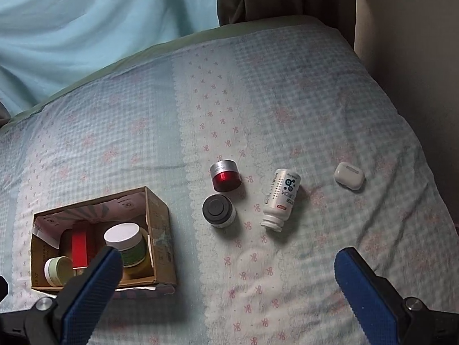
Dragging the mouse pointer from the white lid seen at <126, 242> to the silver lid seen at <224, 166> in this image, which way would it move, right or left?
right
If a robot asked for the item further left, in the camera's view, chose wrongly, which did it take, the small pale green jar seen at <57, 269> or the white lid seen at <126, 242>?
the white lid
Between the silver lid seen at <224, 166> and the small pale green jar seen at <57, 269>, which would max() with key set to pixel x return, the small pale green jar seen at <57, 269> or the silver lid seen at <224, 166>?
the silver lid
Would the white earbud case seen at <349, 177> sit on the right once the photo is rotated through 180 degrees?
no
